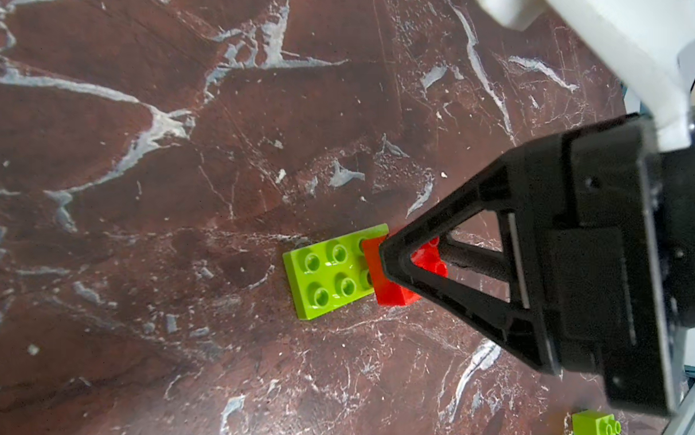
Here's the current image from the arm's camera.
What's the range from the camera to the point at (291,319)?
A. 35.9 cm B. 18.4 cm C. 70.0 cm
B.
What distance separates the point at (378,426) from the camera?
A. 10.2 cm B. 20.3 cm C. 5.1 cm
B.
What's the z-distance of the point at (280,78) from the camera?
A. 20.5 cm B. 29.4 cm C. 42.2 cm D. 14.3 cm
A.
depth check: the point at (562,78) vs the point at (24,11), which is farther
A. the point at (24,11) B. the point at (562,78)
B.
Which of the point at (598,17) or the point at (171,137) is the shorter distance from the camera?
A. the point at (171,137) B. the point at (598,17)
B.
Please estimate how far the point at (280,78) lies from the point at (598,17).
A. 7.1 cm B. 14.1 cm
B.
